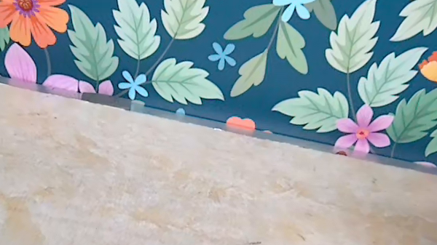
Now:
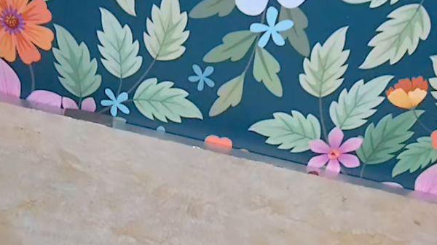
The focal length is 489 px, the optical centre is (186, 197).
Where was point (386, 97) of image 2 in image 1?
[419, 71]
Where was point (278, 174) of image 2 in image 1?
[304, 156]
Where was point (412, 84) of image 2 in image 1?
out of view
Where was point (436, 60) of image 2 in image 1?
out of view
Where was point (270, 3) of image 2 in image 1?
out of view
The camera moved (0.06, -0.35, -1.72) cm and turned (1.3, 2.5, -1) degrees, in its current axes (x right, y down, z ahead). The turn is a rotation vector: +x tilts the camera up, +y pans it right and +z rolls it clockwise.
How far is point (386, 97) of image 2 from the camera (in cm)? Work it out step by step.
Match in image 1: (419, 71)
Lens distortion: small, but non-square pixels can throw off triangulation
Depth ≈ 50.2 cm
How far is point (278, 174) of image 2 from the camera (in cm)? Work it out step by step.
Match in image 1: (304, 156)
Lens distortion: small
With the camera's turn undone = (304, 156) rotated by (-1.3, -2.5, 1) degrees = (282, 169)
Shift in y = 169 - 174 = -5 px, too small to triangulate
Depth ≈ 52.5 cm
